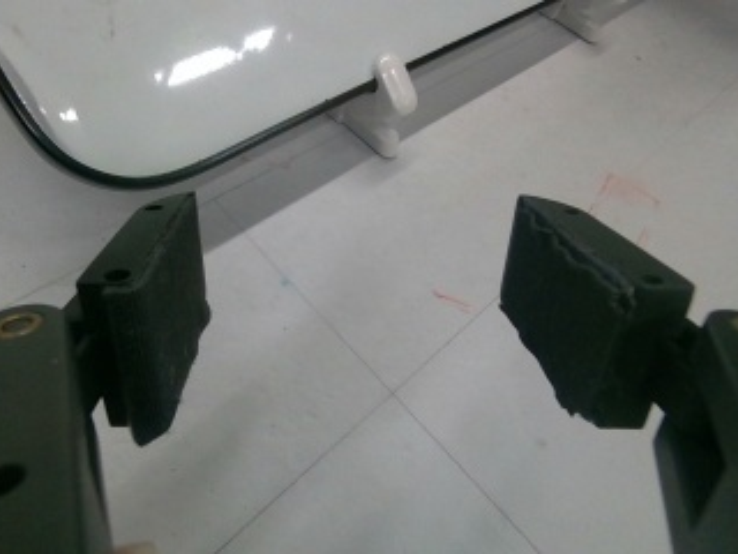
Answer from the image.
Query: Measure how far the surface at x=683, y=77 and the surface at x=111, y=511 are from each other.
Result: 349mm
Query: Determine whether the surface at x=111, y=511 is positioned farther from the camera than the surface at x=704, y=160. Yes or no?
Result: no
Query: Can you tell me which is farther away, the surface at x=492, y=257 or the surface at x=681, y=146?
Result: the surface at x=681, y=146
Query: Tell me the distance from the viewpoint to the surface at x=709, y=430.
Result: 68mm
